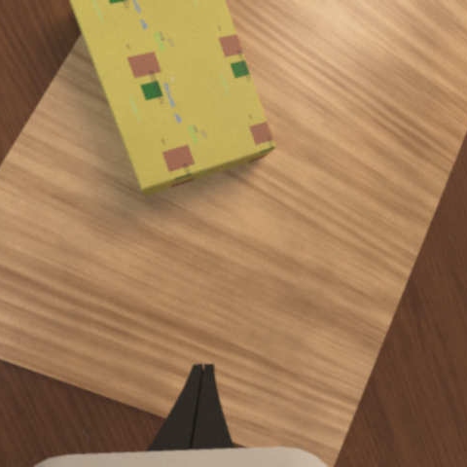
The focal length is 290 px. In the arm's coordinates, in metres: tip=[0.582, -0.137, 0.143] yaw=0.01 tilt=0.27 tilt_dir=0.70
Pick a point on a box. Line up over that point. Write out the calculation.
Box: pixel (175, 87)
Going straight down, the gripper lands at: (190, 329)
Offset right in the image ~ -0.007 m
Offset up in the image ~ 0.136 m
Image right, in the arm's axes = (cos(yaw), sin(yaw)) = (cos(0.01), sin(0.01)) = (1.000, 0.010)
Image up, in the arm's axes = (-sin(yaw), cos(yaw)) = (-0.010, 1.000)
Move = offset right * image right + offset up * image up = -0.007 * (1.000, 0.010) + 0.136 * (-0.010, 1.000) = (-0.008, 0.136) m
Target = tip + move = (0.582, -0.137) + (-0.008, 0.136) = (0.574, -0.001) m
Distance to move = sqrt((-0.008)**2 + 0.136**2) = 0.136 m
Lined up before moving (within 0.02 m)? 0.136 >= 0.02, so no
